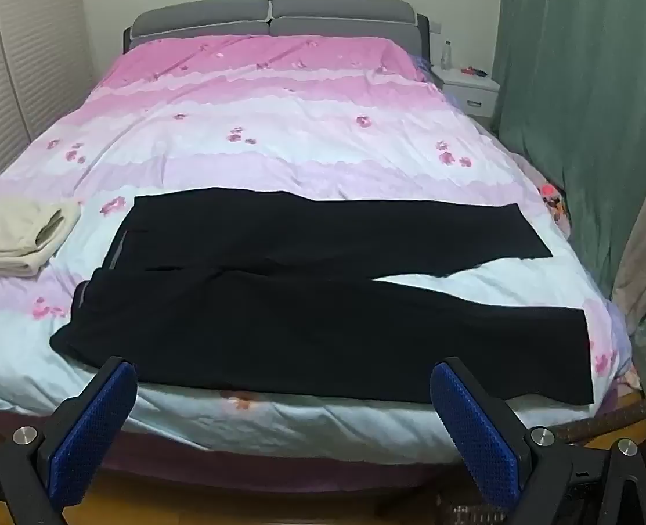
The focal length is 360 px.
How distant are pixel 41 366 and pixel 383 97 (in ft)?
4.193

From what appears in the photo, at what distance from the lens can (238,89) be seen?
1.201 m

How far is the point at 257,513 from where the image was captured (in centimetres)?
78.4

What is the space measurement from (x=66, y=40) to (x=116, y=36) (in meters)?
0.396

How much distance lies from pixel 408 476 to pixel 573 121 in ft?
5.814

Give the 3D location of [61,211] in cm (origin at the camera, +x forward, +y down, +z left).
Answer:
(70.5, -12.5, 63.7)

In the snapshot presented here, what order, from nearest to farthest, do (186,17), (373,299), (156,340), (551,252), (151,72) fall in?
(156,340), (373,299), (551,252), (151,72), (186,17)

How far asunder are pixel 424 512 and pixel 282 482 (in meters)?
0.517

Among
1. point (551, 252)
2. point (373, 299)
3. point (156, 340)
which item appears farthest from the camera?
point (551, 252)

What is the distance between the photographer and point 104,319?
50.1cm

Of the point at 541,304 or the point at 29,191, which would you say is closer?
the point at 541,304

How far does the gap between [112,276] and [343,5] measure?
2029 millimetres

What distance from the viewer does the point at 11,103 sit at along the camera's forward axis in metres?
1.264

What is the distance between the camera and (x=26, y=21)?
3.894ft

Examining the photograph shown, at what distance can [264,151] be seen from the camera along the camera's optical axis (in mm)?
886

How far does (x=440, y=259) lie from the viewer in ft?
2.197

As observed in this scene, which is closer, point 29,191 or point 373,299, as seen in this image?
point 373,299

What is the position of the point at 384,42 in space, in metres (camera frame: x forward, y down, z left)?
(1.560, -1.107, -0.344)

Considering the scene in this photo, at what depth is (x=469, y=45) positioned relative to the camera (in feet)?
6.832

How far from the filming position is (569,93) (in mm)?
1387

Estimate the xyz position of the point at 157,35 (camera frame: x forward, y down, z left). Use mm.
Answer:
(1682, -1382, 964)

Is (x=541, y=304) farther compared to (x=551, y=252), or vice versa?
(x=551, y=252)

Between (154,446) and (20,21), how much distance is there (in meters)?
2.312
